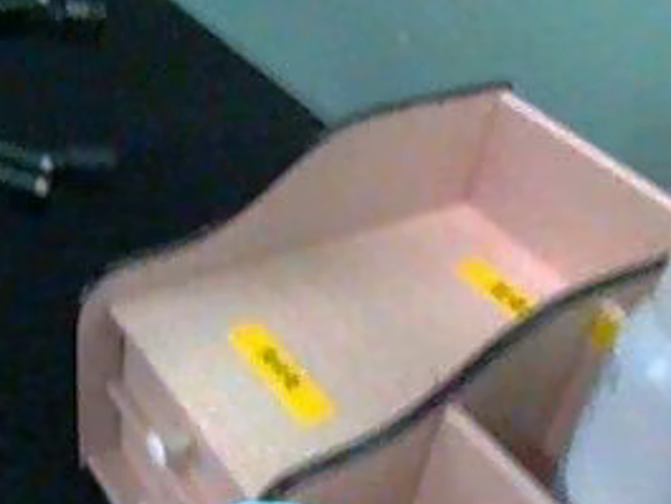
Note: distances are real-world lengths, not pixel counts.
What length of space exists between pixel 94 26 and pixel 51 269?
0.14 metres

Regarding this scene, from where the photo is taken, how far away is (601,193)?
1.254 feet

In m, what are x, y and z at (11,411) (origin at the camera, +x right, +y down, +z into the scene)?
(-0.137, 0.068, 0.408)

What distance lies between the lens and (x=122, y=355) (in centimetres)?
36.2

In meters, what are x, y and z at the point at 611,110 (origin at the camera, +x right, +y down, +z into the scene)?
(0.129, -0.067, 0.489)

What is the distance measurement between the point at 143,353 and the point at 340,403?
0.07m

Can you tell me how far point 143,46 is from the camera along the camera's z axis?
0.71 m

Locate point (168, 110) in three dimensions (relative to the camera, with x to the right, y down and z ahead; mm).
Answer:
(-109, -92, 644)

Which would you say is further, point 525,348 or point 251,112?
point 251,112

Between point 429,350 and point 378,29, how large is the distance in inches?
11.83

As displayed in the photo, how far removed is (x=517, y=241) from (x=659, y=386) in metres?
0.17

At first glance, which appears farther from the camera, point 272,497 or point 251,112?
point 251,112

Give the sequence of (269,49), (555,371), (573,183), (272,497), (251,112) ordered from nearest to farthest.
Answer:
1. (272,497)
2. (555,371)
3. (573,183)
4. (251,112)
5. (269,49)

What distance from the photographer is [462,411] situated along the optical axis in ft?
1.00

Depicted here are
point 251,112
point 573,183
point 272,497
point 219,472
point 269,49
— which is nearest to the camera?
point 272,497

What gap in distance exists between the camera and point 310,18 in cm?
65.9

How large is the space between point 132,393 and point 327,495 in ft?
0.34

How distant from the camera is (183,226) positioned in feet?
1.78

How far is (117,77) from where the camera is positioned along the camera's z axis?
0.67m

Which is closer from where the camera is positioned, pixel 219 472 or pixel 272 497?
pixel 272 497

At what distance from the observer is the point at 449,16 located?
55.9 centimetres

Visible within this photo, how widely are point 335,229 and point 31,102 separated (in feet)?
1.00

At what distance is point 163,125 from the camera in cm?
62.8
